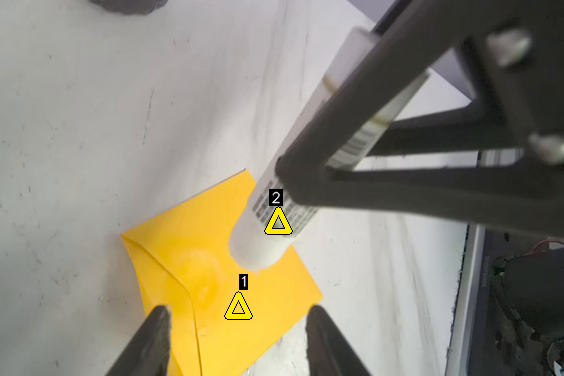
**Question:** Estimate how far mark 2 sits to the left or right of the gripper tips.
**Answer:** 1.4cm right.

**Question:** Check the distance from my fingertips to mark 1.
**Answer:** Roughly 12.9cm.

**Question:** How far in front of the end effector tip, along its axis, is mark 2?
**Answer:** Roughly 2.8cm.

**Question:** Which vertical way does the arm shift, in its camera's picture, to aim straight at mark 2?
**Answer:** Up.

